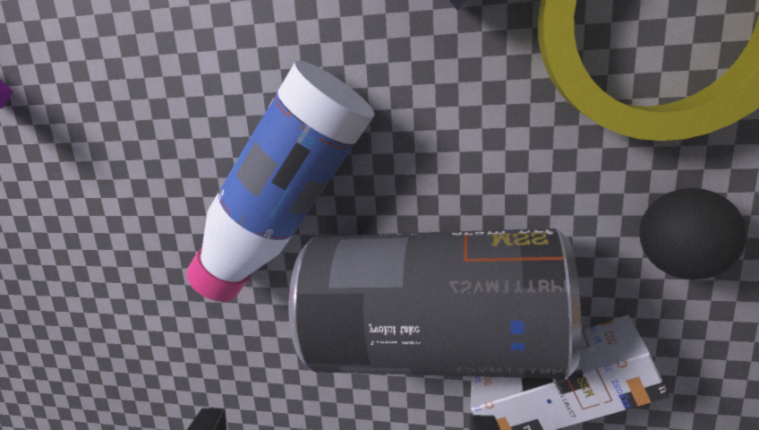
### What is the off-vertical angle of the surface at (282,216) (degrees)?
48

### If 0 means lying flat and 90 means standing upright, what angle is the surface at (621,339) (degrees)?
90

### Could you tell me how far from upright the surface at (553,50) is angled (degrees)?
90

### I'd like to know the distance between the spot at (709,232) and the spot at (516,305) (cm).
8.2

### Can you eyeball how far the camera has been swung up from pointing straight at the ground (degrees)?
21

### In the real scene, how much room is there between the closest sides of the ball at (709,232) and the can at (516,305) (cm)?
3.2

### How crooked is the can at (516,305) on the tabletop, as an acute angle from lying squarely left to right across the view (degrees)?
6

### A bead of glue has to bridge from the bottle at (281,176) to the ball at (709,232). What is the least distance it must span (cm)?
12.9

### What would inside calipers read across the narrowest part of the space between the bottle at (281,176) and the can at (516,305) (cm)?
1.0

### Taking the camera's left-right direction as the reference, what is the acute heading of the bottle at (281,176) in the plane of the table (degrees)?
55

